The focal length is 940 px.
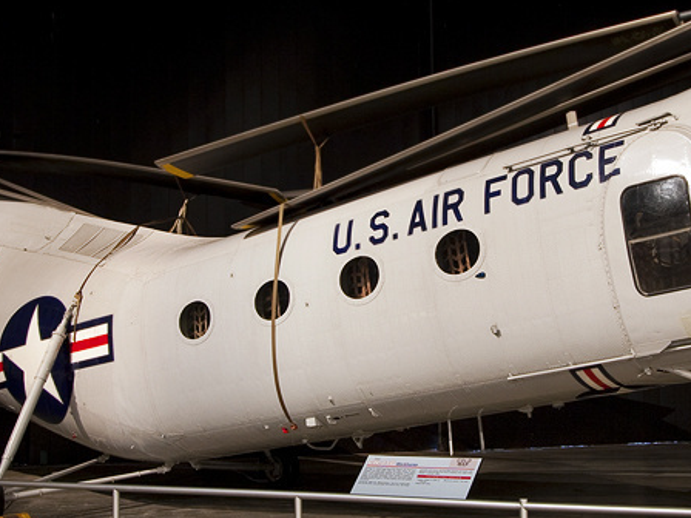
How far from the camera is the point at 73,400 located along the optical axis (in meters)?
10.8

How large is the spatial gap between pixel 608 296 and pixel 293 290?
3.20 m

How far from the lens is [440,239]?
27.5 ft

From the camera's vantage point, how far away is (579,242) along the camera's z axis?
24.9 feet

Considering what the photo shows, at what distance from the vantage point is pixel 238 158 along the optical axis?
1077 centimetres

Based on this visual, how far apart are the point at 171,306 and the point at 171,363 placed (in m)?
0.60

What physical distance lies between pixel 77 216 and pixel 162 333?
112 inches

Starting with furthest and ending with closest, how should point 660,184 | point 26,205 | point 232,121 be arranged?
point 232,121, point 26,205, point 660,184

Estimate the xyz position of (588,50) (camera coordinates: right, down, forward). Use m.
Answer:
(2.21, -1.90, 8.37)

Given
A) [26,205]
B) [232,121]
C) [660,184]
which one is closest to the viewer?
[660,184]

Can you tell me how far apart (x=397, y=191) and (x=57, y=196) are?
10240 millimetres

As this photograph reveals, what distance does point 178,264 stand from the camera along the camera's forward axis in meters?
10.4

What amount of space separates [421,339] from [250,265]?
2.19m

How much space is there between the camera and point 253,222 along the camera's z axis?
10193 mm

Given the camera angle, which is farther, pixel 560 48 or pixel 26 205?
pixel 26 205

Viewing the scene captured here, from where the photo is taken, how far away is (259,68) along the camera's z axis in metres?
18.1

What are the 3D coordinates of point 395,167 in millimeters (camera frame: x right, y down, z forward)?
(506, -904, 9250)

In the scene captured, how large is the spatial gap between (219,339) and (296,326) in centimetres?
98

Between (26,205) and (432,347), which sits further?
(26,205)

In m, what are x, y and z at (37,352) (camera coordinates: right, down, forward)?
(-3.40, 1.04, 10.93)

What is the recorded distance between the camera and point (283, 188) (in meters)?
18.0

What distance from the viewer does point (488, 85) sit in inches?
354
